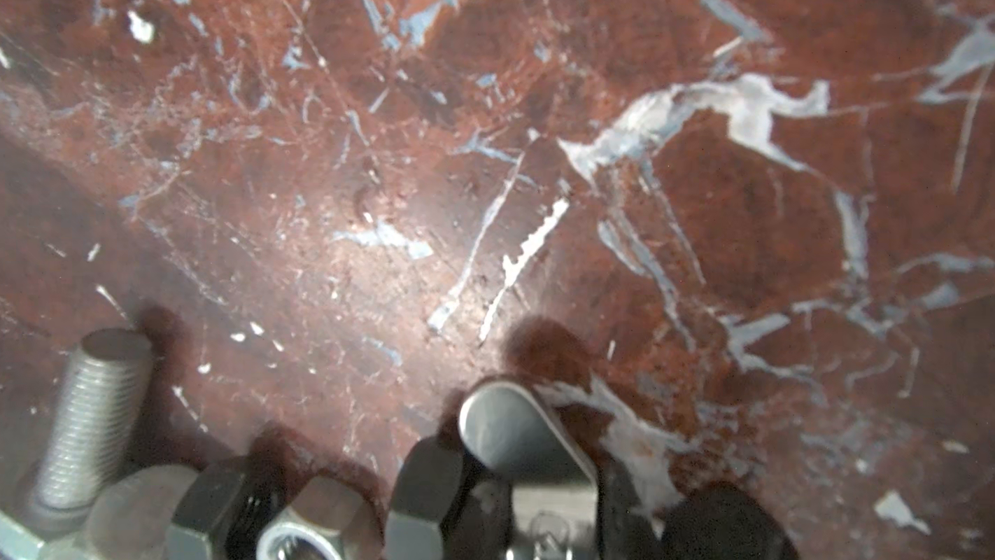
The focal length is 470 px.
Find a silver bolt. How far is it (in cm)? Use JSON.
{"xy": [110, 363], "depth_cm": 10.4}
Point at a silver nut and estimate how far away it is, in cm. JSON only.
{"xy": [320, 547], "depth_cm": 10.0}
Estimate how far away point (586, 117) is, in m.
0.082
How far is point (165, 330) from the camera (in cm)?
11.5
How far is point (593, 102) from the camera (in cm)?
8.2
